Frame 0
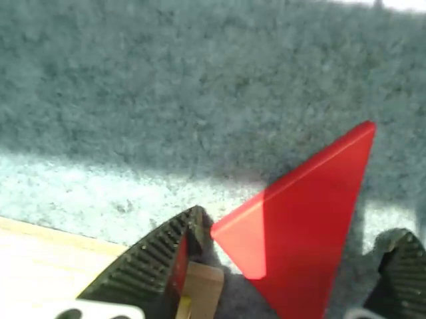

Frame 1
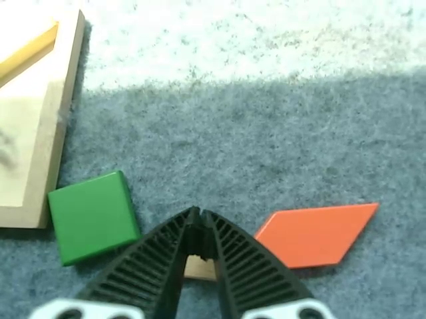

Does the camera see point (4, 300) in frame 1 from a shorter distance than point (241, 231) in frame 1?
no
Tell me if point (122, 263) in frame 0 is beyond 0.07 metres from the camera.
yes
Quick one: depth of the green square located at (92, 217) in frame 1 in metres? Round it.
Estimated at 0.14 metres.
